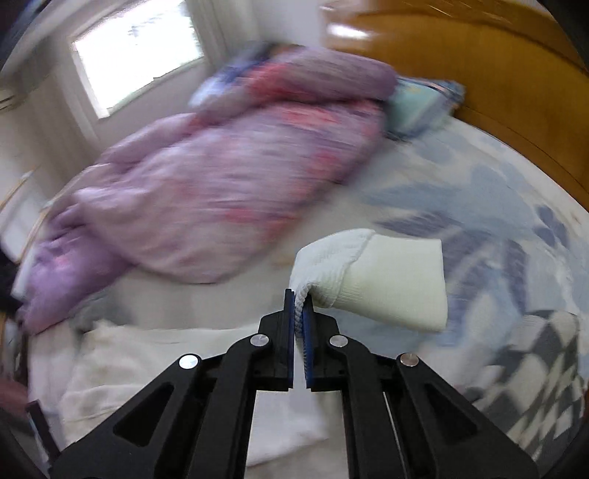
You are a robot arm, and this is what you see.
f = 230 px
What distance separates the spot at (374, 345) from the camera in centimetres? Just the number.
27.9
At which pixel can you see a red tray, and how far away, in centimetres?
Can't see any red tray.
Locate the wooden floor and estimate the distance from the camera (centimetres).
Not in this picture.
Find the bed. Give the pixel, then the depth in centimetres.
(478, 206), 38.6 cm
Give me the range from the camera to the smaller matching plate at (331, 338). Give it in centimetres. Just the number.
Smaller matching plate not visible.
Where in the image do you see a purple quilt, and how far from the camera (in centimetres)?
(220, 192), 43.2 cm
